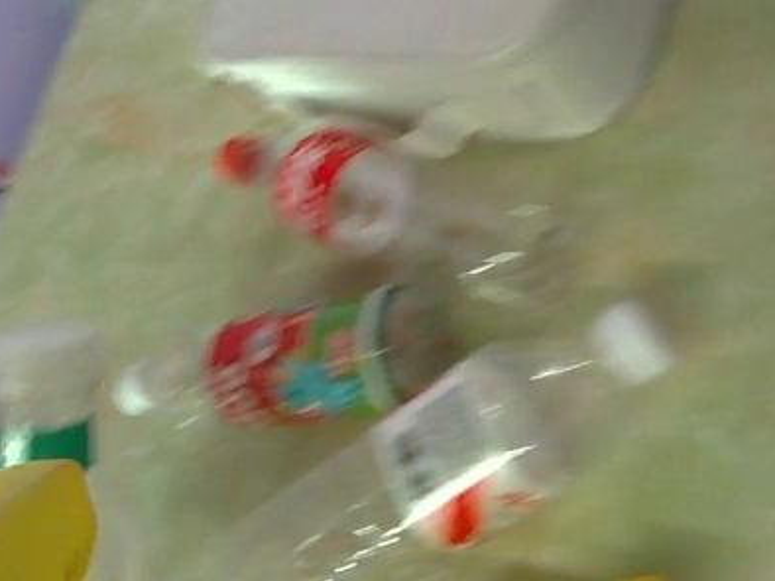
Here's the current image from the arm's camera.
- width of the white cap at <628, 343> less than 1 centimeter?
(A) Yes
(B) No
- (B) No
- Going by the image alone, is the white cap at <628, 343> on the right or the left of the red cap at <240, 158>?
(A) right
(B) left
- (A) right
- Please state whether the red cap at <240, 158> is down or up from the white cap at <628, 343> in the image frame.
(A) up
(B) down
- (A) up
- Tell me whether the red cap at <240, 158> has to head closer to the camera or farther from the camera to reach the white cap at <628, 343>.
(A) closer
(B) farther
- (A) closer
